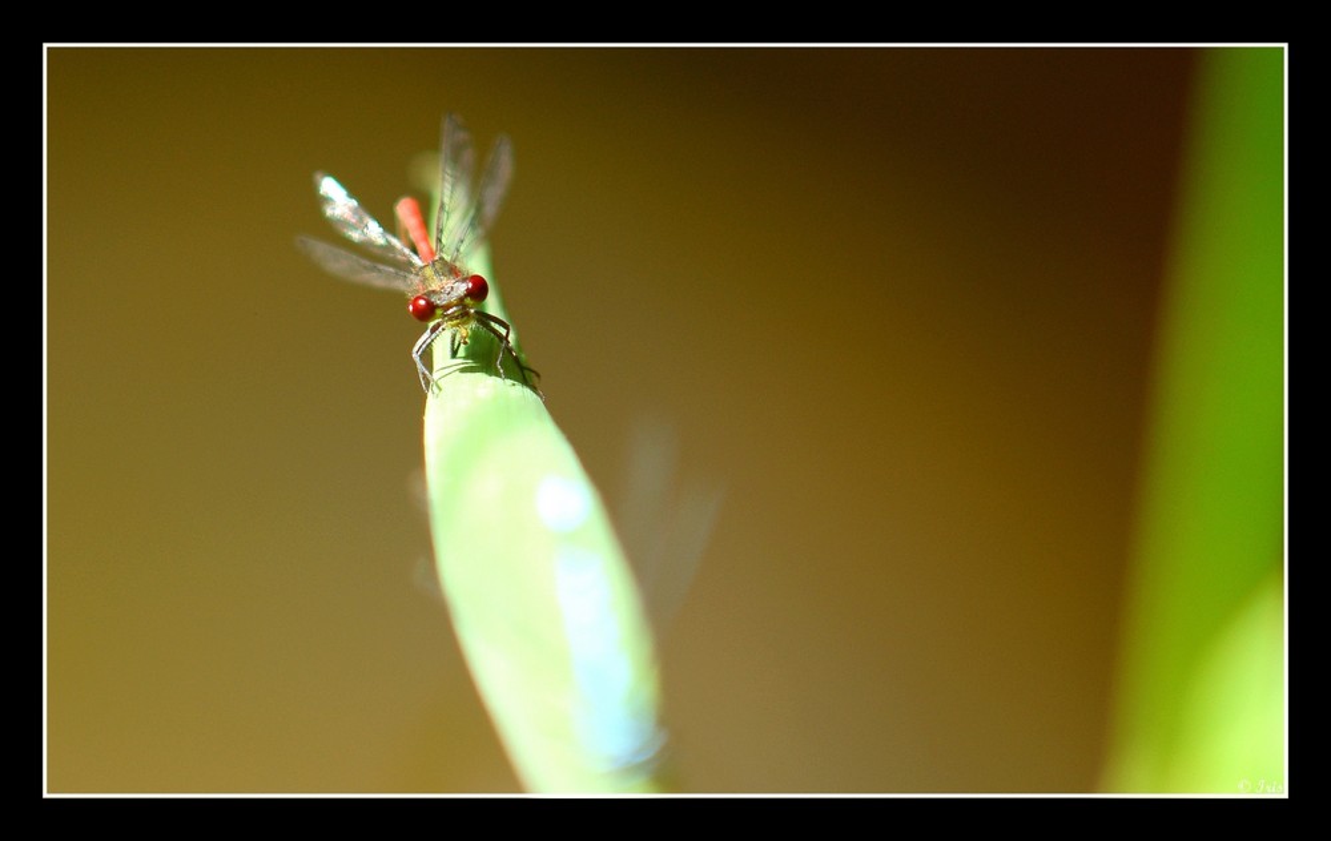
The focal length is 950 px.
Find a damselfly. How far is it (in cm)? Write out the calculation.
Position in the image: (430, 258)
Edge pixels: (433, 386), (443, 120)
Size in pixels = sqrt((443 - 433)**2 + (386 - 120)**2) = 266 px
Actual size ~ 1.3 cm
Depth = focal length * actual size / size in pixels = 950 * 1.3 / 266 = 4.6 cm
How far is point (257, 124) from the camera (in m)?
0.05
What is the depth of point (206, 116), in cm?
4.6
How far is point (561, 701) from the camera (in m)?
0.04
